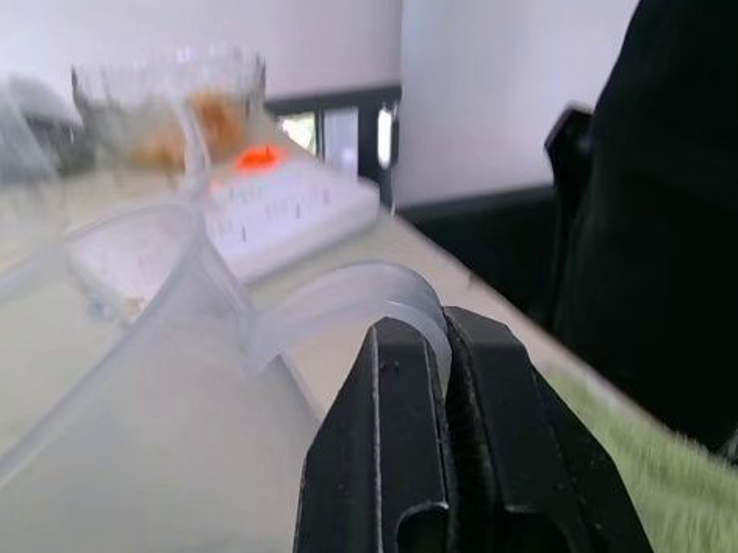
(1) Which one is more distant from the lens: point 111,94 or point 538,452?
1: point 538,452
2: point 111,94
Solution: 2
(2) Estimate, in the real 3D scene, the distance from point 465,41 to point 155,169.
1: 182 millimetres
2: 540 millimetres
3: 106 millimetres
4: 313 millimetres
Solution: 2
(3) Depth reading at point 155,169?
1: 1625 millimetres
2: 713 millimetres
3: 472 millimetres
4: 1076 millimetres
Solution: 3
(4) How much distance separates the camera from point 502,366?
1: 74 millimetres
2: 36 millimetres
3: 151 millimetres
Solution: 1
